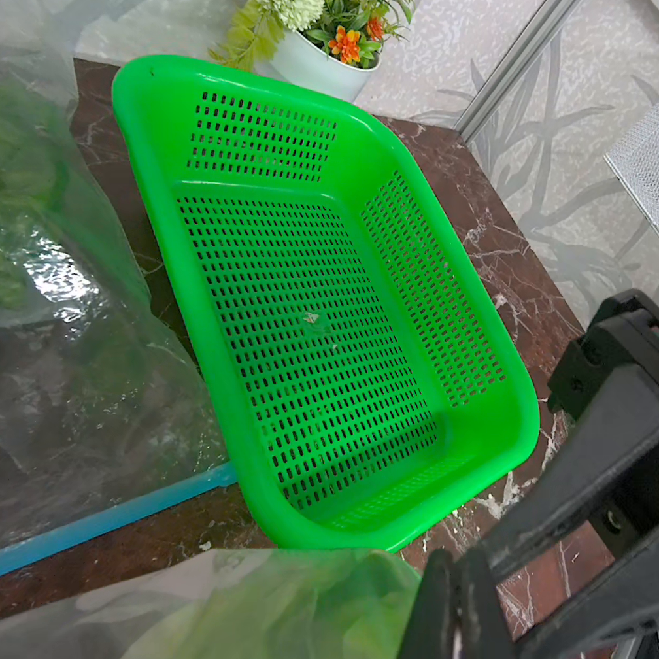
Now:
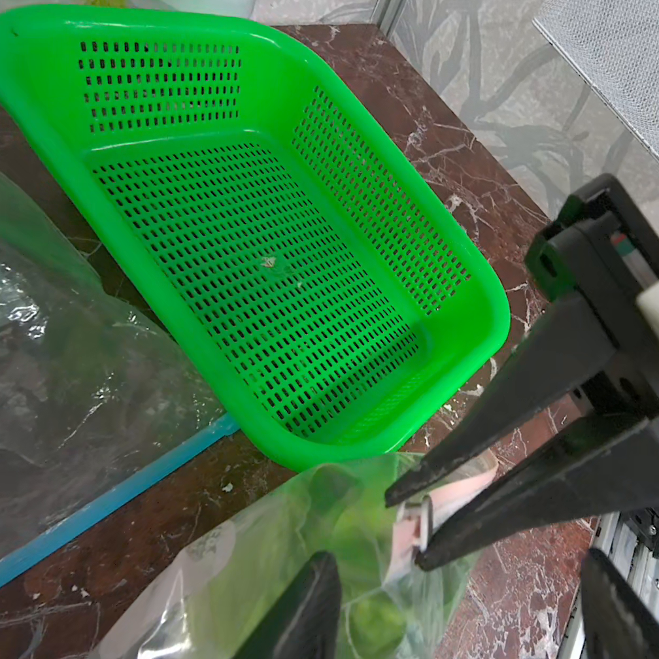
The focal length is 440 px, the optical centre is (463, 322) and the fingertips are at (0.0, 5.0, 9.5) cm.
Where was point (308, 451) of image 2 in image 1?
[299, 526]
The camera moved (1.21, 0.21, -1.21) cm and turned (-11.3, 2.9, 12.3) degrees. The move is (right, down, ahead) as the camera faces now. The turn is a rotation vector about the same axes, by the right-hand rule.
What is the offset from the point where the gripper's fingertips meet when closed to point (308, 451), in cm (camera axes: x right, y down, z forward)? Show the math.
In image 1: (299, 526)
Lens distortion: small, but non-square pixels can throw off triangulation
Depth: about 25.7 cm
Right of the camera: about -9.0 cm
Down from the camera: about 7.1 cm
Offset = (right, down, depth) - fingertips = (-9.0, 7.1, 25.7) - (0.0, 5.0, 9.5) = (-9.0, 2.1, 16.2) cm
Would the fingertips close on that exact spot? no
